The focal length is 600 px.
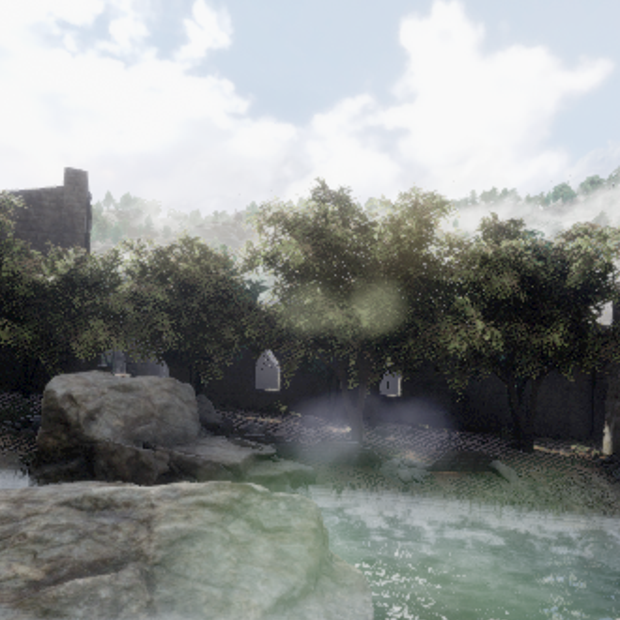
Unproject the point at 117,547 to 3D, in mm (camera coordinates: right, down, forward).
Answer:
(-3638, 4584, 11415)

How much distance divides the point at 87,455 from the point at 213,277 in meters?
10.1

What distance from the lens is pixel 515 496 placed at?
2359 cm

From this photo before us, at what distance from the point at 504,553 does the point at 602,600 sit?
3.30m

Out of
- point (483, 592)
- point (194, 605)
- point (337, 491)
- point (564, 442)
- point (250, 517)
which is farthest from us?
point (564, 442)

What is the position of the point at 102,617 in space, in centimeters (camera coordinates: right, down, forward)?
(-356, 535, 1026)

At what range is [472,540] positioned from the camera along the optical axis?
773 inches

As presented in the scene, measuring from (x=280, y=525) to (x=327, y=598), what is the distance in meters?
1.79

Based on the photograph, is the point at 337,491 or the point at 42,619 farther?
the point at 337,491

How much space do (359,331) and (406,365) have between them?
7576mm

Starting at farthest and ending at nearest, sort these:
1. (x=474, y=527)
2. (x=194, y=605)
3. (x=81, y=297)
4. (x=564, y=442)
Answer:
(x=564, y=442) → (x=81, y=297) → (x=474, y=527) → (x=194, y=605)

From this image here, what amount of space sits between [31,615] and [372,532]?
1207 centimetres

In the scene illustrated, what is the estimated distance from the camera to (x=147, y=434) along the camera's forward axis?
21118 millimetres

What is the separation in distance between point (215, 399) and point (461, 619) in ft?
90.3

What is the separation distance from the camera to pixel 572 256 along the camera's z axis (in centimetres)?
2838

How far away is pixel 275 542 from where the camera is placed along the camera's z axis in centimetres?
1214

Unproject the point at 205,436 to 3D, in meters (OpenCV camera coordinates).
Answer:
(-4.11, 5.20, 24.16)

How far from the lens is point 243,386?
133ft

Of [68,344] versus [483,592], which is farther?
[68,344]

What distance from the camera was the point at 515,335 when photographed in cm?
2875

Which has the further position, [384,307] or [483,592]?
[384,307]

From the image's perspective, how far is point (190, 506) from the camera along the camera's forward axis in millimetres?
12293

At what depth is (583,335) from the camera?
94.6 ft
